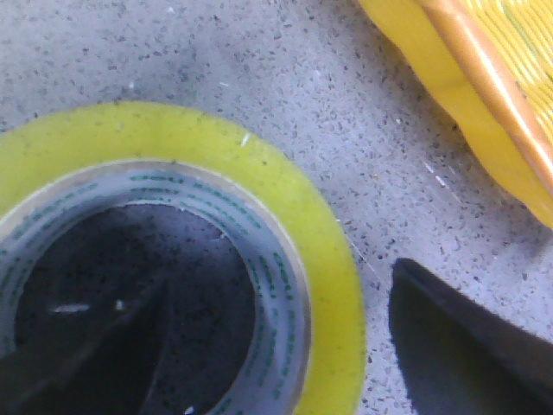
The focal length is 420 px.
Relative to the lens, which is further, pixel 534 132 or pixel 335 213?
pixel 335 213

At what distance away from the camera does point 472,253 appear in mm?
182

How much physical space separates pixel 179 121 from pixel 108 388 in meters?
0.075

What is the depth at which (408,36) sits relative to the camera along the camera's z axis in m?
0.151

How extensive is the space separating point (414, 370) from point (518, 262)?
116 millimetres

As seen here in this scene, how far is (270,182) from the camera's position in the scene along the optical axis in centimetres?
13.0

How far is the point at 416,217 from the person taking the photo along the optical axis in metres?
0.177

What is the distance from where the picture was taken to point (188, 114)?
0.423 ft

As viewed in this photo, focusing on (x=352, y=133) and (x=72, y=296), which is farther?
(x=352, y=133)

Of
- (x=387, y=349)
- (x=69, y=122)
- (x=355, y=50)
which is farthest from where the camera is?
(x=355, y=50)

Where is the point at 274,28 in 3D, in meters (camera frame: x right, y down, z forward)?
(-0.001, -0.066, 0.174)

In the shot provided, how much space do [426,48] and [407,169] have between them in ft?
0.167

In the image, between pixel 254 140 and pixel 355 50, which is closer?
pixel 254 140

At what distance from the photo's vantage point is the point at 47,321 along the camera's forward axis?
124 mm

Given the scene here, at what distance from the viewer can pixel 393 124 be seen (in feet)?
0.598

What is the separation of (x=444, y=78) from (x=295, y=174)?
6.6 cm

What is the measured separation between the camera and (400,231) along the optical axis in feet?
0.568

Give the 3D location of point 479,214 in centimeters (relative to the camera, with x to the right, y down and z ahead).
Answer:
(8.9, 1.1, 18.7)

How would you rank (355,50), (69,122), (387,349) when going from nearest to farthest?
1. (69,122)
2. (387,349)
3. (355,50)

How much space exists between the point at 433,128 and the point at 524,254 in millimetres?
69

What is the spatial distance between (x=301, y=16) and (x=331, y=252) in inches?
4.07

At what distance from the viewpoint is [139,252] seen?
0.441 feet

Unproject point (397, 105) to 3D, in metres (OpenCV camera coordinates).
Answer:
(0.052, -0.037, 0.185)
